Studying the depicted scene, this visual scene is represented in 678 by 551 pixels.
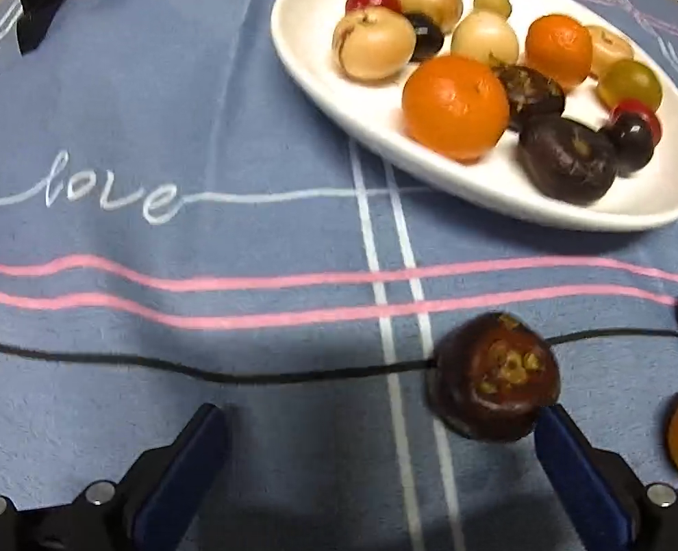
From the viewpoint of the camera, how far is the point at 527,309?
0.482 feet

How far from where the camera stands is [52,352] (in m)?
0.122

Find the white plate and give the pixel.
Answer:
(646, 207)

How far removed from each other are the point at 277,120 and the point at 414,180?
6.8 centimetres

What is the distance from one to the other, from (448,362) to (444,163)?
0.208ft

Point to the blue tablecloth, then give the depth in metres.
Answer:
[105,145], 0.168 metres

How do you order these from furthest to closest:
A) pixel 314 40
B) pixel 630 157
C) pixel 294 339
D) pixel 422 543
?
pixel 314 40 → pixel 630 157 → pixel 294 339 → pixel 422 543

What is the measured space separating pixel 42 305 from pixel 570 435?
0.175m

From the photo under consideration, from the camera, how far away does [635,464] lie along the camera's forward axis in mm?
120

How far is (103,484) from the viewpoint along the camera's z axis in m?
0.072

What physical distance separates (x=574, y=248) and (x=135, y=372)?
0.178m

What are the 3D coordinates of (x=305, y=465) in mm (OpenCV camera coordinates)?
(-11, 58, 119)

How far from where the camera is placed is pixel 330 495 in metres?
0.115

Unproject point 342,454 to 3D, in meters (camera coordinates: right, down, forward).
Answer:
(0.000, 0.055, 0.121)

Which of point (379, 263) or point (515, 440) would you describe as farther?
point (379, 263)

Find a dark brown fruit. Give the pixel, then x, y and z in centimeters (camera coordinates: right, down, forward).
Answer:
[494,376], at (4.5, 2.9, 11.5)

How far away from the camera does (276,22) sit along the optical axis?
16.9 cm

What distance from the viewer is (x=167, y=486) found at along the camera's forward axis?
0.249 feet

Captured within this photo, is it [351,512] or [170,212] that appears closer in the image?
[351,512]

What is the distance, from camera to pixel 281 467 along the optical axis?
11.7 cm
